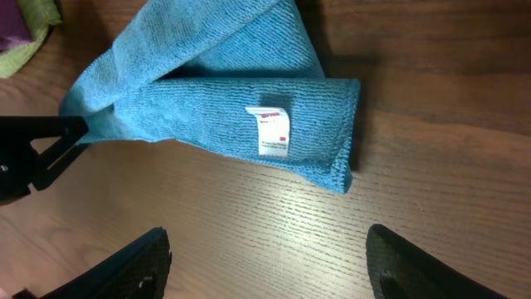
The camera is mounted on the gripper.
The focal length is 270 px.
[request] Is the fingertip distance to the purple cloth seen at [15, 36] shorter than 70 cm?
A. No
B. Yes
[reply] B
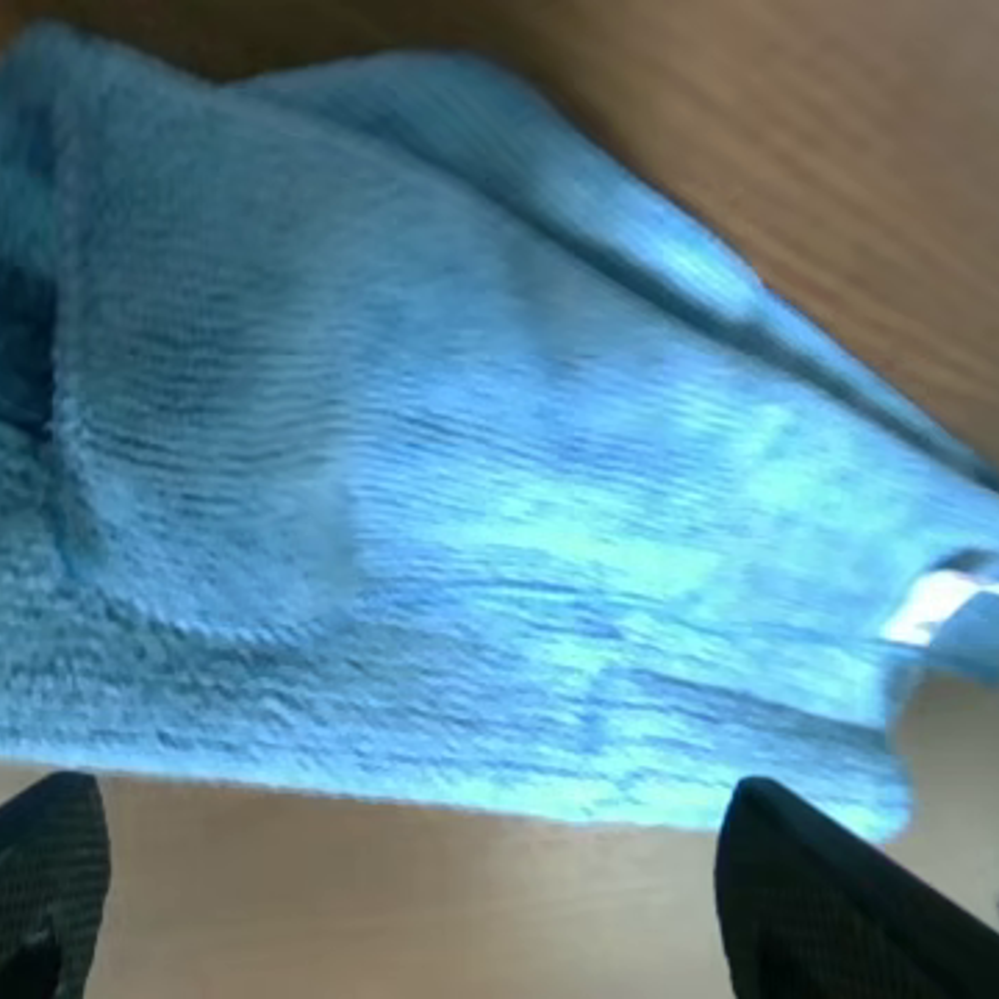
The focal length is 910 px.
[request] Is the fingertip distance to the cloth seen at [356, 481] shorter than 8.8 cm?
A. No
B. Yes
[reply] B
